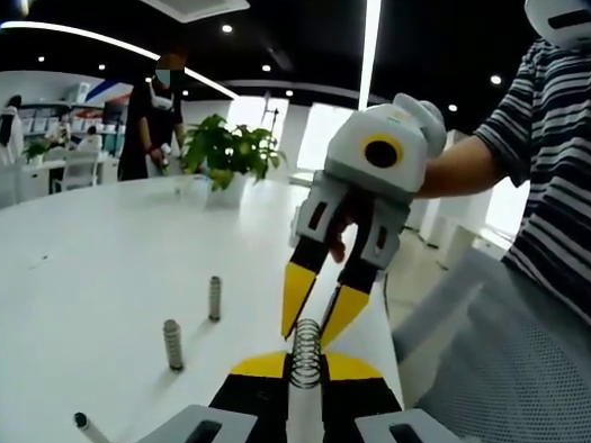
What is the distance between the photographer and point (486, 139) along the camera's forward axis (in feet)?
0.87

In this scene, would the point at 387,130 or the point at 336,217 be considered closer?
the point at 387,130

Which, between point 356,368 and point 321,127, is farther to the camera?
point 321,127

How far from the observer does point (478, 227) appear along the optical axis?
323.5cm

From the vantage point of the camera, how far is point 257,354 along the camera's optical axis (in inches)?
8.73

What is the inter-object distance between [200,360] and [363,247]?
0.19 m

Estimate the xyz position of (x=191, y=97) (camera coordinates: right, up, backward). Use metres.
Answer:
(-2.599, 3.133, -4.977)

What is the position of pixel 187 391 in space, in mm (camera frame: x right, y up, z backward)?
(-98, -145, -153)

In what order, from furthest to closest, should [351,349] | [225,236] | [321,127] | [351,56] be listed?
1. [321,127]
2. [351,56]
3. [225,236]
4. [351,349]

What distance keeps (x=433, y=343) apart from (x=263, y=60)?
15.449 ft

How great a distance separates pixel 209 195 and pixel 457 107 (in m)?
4.30

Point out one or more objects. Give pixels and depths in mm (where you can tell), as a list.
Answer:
- plant (231, 147): 792 mm
- striped shirt (584, 177)
- spring (306, 353)

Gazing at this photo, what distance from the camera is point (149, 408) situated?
0.396ft

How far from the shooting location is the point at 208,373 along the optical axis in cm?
18.1

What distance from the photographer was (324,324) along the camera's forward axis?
5.51 inches

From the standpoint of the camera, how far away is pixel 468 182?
27.2 centimetres

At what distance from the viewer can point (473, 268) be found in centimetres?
23.8

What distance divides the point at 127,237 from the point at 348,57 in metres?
4.01
